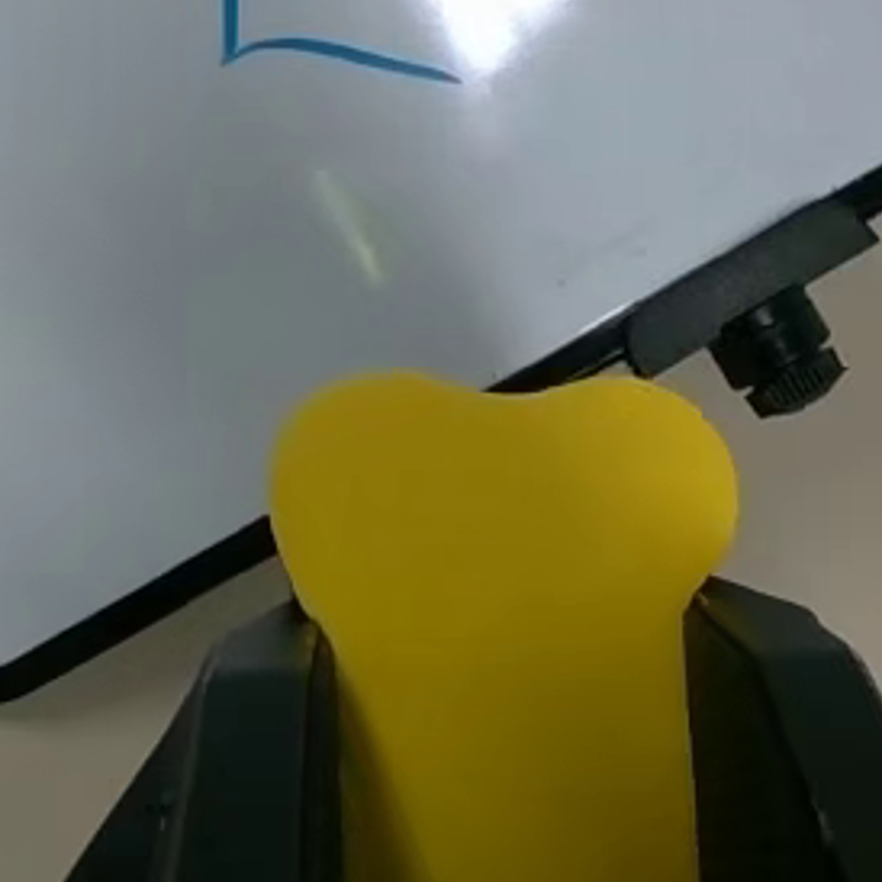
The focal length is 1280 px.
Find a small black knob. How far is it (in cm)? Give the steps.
Position in the image: (774, 358)
Endpoints: (751, 313), (812, 404)
Apparent size = √((812 − 751)² + (404 − 313)²) = 110 px
Real size ≈ 1.4 cm
Distance from the camera = focal length × real size ÷ apparent size = 1280 × 1.4 ÷ 110 = 16.3 cm
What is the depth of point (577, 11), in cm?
16.4
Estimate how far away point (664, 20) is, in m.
0.163
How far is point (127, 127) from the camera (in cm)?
17.2
